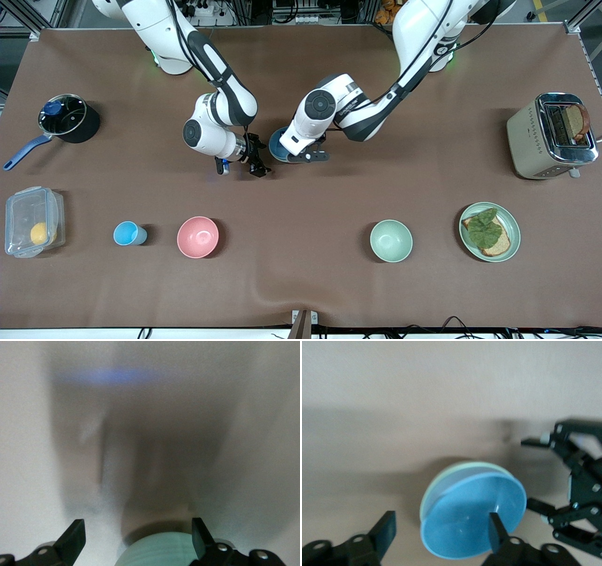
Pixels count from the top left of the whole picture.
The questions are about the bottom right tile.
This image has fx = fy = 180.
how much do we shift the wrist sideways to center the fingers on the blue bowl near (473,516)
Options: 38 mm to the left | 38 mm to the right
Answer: 38 mm to the right
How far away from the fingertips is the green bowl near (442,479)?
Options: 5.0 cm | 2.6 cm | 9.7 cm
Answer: 5.0 cm
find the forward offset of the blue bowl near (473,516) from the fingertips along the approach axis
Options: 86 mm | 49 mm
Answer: 86 mm
